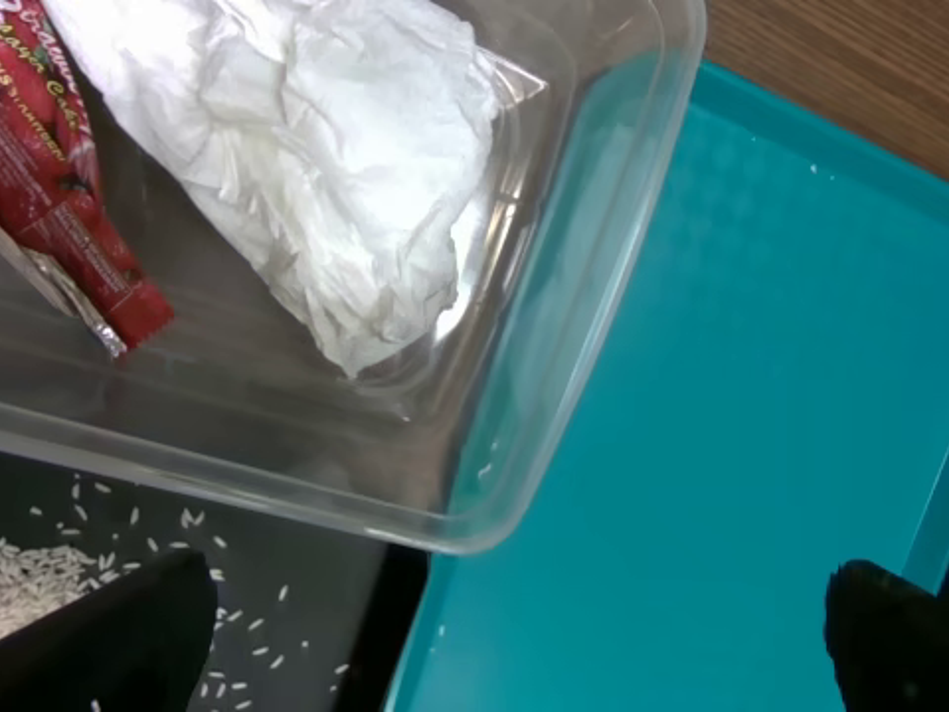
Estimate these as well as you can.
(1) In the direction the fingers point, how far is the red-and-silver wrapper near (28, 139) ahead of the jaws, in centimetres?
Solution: around 13.8 centimetres
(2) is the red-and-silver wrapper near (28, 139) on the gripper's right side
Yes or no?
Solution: no
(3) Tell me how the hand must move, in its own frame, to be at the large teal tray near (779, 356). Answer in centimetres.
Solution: 13.3 centimetres right, 7.5 centimetres down, 23.0 centimetres forward
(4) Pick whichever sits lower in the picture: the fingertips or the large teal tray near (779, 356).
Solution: the fingertips
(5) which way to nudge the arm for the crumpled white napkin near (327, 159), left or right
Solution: left
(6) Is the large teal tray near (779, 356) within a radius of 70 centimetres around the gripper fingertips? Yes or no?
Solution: yes
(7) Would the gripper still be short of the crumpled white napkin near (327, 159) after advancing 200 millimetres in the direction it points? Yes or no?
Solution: no
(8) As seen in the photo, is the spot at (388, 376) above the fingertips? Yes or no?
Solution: yes
